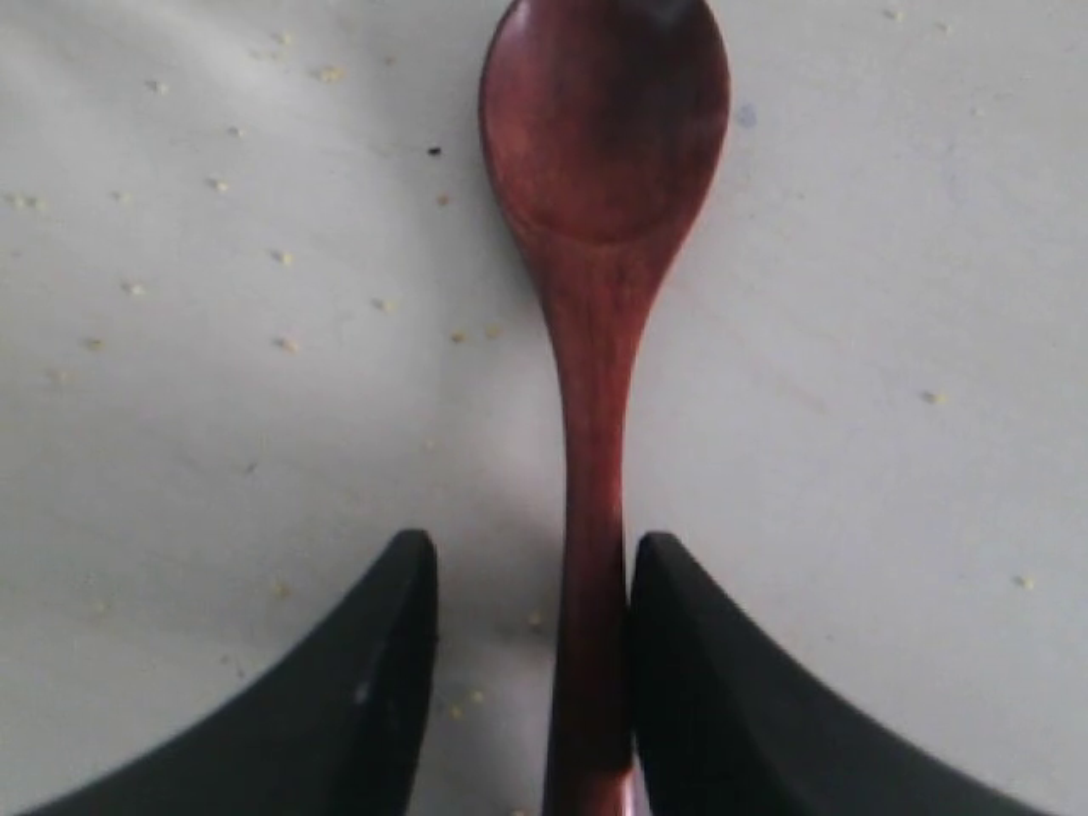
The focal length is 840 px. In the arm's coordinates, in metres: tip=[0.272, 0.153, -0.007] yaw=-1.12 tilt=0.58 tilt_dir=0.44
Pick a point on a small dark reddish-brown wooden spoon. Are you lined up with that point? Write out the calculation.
Small dark reddish-brown wooden spoon: at (602, 92)
Where the gripper would land: (536, 593)
Error right in the image ≈ 0.009 m
Error up in the image ≈ 0.073 m
Image right, in the arm's axes = (cos(yaw), sin(yaw)) = (cos(-1.12), sin(-1.12)) = (0.436, -0.900)
Image up, in the arm's axes = (-sin(yaw), cos(yaw)) = (0.900, 0.436)
Move = error right × image right + error up × image up = 0.009 × (0.436, -0.900) + 0.073 × (0.900, 0.436) = (0.070, 0.024) m
Target = tip + move = (0.272, 0.153) + (0.070, 0.024) = (0.342, 0.177) m
Length of the move = √(0.070² + 0.024²) = 0.074 m
Lined up (within 0.02 m)? 0.074 ≥ 0.02, so no
